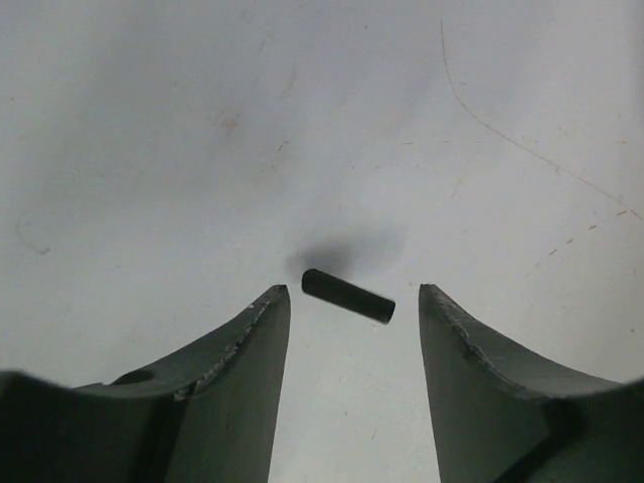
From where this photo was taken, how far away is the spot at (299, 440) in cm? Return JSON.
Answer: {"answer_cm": 21.6}
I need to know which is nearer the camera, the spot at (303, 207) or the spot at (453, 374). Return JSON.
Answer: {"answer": "spot at (453, 374)"}
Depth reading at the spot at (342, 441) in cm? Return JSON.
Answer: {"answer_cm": 21.9}
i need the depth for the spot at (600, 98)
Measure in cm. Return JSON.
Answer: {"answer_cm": 21.5}
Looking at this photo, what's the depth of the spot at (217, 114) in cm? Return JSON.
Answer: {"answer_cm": 19.2}
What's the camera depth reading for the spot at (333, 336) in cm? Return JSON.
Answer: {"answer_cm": 21.1}
